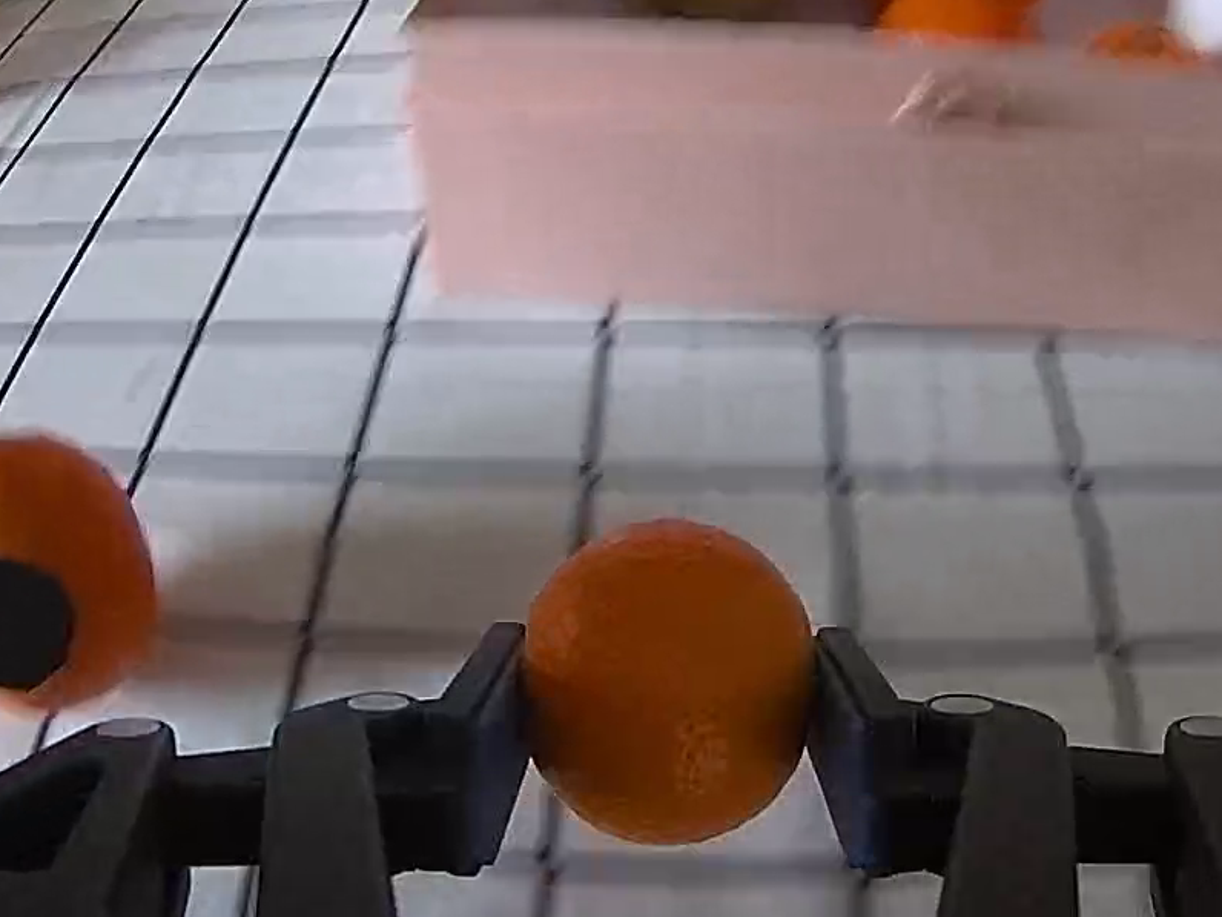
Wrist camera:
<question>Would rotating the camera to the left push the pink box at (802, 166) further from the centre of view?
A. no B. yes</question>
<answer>B</answer>
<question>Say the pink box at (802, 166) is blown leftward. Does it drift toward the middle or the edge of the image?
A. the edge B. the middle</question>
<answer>B</answer>
